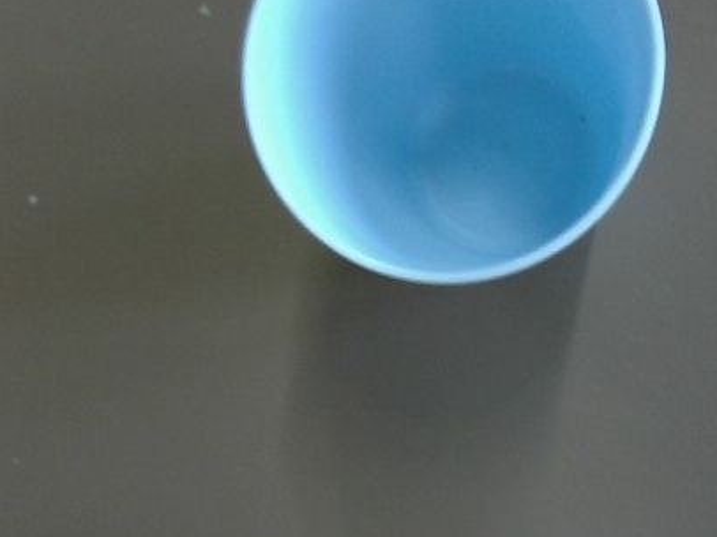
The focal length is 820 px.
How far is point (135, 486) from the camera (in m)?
0.25
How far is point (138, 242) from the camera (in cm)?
24.8
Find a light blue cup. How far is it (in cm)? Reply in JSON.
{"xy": [454, 64], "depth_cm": 22.2}
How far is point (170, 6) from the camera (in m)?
0.25
